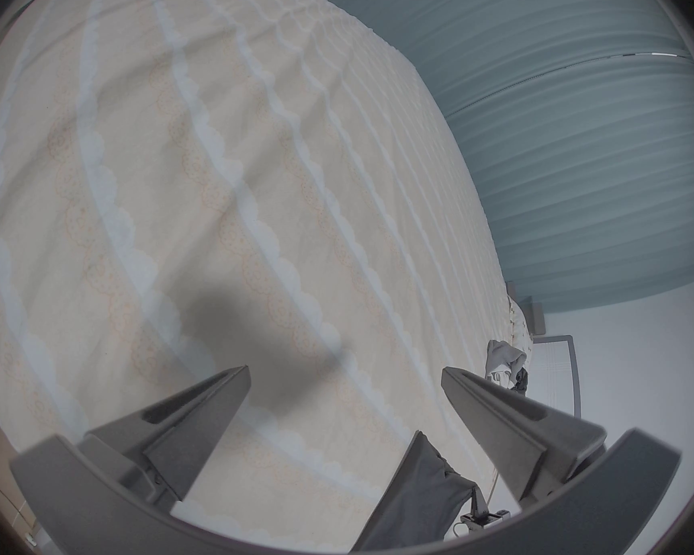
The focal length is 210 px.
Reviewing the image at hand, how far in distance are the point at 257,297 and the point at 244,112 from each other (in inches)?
5.66

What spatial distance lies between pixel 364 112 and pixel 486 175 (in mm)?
1338

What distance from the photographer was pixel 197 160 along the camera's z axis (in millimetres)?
102

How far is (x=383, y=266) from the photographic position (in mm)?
221

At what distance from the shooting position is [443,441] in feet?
0.921

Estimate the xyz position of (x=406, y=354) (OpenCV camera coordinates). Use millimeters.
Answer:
(69, 89, 229)

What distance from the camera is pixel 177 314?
0.089 m

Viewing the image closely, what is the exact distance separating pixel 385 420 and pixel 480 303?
50.2 cm

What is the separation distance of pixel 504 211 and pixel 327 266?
157.5cm

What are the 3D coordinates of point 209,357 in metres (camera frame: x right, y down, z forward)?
(-0.075, 0.044, 0.097)

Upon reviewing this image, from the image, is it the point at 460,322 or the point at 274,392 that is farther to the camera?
the point at 460,322

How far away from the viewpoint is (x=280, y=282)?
136 millimetres

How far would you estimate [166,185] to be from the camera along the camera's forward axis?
0.090 metres

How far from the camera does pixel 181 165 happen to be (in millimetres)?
96

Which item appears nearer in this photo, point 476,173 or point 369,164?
point 369,164

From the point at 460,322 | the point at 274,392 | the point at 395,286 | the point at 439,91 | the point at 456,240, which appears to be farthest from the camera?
the point at 439,91

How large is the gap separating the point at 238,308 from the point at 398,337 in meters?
0.169

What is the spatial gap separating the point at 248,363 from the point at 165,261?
74mm

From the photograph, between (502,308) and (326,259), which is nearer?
(326,259)

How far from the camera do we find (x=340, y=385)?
0.158 meters

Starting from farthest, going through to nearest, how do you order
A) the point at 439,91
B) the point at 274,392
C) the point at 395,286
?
the point at 439,91 > the point at 395,286 > the point at 274,392

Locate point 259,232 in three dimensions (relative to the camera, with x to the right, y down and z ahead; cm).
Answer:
(-5.8, -2.9, 12.9)

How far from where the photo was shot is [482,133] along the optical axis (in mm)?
1007
